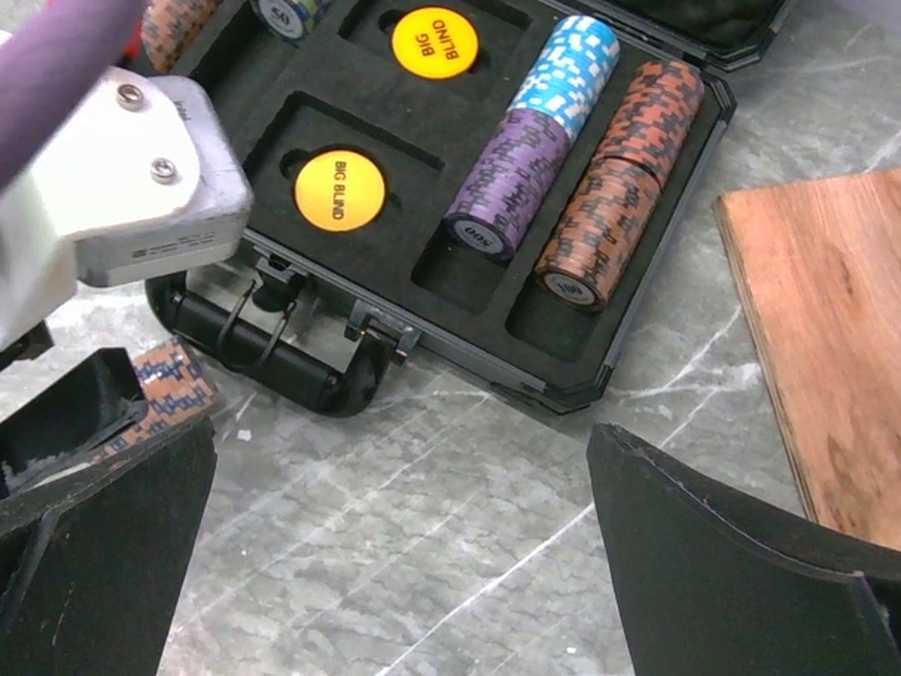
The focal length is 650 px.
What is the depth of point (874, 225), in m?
0.381
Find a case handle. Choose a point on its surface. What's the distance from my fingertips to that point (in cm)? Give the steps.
Where the fingertips would meet: at (397, 435), depth: about 14.9 cm
Case handle: at (334, 393), depth: about 33.2 cm
Ahead = object depth - fingertip depth = 33.2 - 14.9 = 18.3 cm
Right of the fingertips: about -4.0 cm
Down from the fingertips: about 0.2 cm
Distance = sqrt(ahead^2 + right^2 + down^2) = sqrt(18.3^2 + (-4.0)^2 + 0.2^2) = 18.7 cm
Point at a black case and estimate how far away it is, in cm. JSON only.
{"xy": [316, 96], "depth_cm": 34.0}
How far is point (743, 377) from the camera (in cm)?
36.7
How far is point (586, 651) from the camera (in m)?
0.327
